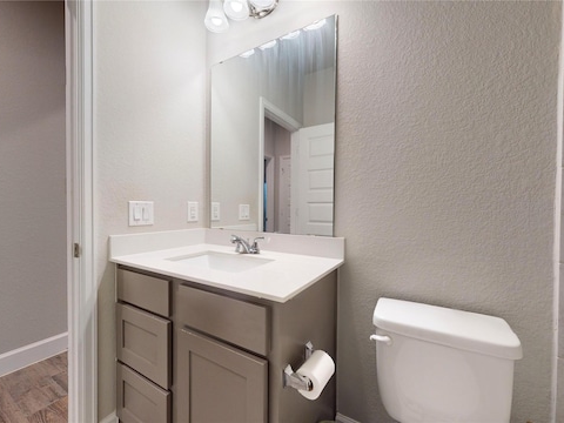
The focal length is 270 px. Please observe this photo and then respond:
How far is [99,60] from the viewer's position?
1.24 metres

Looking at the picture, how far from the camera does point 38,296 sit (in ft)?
6.27

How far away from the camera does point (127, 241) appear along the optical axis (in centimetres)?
134

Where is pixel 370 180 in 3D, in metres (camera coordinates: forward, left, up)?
(1.21, -0.40, 0.14)

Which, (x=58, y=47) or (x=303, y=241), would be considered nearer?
(x=303, y=241)

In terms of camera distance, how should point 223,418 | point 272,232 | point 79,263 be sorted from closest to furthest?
point 223,418, point 79,263, point 272,232

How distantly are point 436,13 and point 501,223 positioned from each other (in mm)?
859

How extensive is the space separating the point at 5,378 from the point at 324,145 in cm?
239

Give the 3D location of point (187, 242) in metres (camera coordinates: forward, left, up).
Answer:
(1.62, 0.56, -0.18)

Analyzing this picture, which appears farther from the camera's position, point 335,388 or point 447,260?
point 335,388

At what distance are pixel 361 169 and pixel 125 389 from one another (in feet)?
4.91

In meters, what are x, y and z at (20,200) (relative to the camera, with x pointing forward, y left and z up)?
(1.80, 1.72, 0.07)

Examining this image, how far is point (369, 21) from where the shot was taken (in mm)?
1213

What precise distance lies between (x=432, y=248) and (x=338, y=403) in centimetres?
86

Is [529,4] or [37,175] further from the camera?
[37,175]

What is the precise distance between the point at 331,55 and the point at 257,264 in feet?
3.51

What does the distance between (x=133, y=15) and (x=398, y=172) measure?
150cm

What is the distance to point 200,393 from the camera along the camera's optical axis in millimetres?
987

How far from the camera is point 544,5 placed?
908mm

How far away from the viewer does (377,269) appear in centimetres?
121

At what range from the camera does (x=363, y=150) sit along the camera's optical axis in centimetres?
123

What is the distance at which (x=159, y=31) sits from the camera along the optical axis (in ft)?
4.85

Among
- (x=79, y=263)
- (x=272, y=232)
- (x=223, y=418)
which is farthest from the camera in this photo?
(x=272, y=232)
